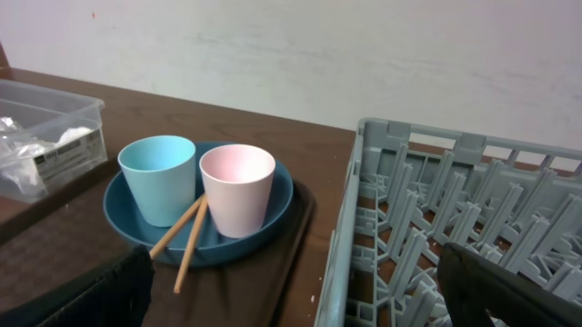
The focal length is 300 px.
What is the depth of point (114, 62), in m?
0.707
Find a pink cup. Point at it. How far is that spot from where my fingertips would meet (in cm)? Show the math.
Where the fingertips would meet: at (287, 270), depth ≈ 9.5 cm
Pink cup: at (237, 164), depth ≈ 32.7 cm
Ahead = object depth - fingertip depth = 32.7 - 9.5 = 23.2 cm
Right of the fingertips ≈ -5.6 cm
Down from the fingertips ≈ -3.2 cm
Total distance = sqrt(ahead^2 + right^2 + down^2) = sqrt(23.2^2 + (-5.6)^2 + (-3.2)^2) = 24.1 cm
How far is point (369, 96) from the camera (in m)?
0.562
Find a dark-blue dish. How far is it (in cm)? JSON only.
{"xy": [219, 249], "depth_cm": 26.6}
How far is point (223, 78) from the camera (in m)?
0.638
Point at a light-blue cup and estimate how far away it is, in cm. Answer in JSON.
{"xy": [156, 159], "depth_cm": 33.2}
